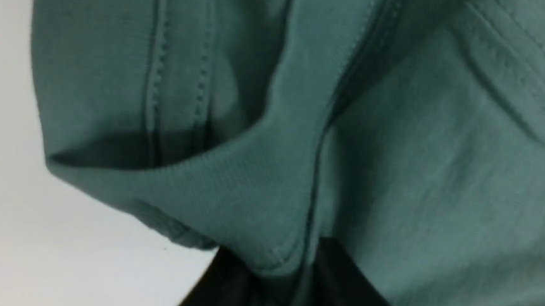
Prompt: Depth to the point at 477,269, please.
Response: 152 mm

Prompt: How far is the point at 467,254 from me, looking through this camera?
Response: 150 mm

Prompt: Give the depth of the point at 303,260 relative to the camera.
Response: 99 mm

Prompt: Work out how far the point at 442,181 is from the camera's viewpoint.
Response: 145 mm

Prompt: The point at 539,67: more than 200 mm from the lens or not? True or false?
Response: false

